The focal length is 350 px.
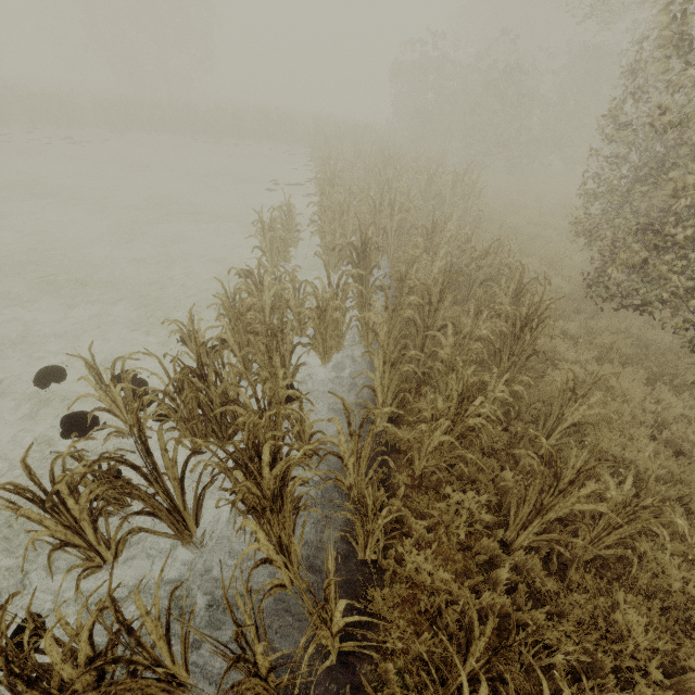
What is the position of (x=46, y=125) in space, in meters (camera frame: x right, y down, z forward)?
(-18.13, -13.36, 20.91)

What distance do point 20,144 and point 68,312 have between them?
700 inches

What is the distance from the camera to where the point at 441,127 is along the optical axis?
20.4m

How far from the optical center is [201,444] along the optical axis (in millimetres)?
2852

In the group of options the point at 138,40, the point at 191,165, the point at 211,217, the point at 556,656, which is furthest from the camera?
the point at 138,40

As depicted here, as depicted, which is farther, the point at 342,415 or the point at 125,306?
the point at 125,306

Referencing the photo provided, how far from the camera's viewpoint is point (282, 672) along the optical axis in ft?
9.71

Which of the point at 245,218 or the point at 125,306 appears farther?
the point at 245,218

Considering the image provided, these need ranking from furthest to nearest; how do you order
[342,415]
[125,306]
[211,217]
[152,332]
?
[211,217] → [125,306] → [152,332] → [342,415]

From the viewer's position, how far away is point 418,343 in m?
5.71

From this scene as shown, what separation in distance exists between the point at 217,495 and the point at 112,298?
616 cm

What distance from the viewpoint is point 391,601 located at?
3367 millimetres

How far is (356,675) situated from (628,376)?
5.51 metres

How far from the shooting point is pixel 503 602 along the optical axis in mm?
3170

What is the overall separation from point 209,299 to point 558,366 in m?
7.48

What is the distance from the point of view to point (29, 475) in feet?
8.52

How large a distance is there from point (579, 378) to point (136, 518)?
677 centimetres

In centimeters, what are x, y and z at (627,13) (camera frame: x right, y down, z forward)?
(900, -1075, 1119)

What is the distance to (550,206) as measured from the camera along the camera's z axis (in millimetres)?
13875

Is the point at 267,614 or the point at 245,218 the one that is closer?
the point at 267,614

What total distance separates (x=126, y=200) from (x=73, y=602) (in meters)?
13.8
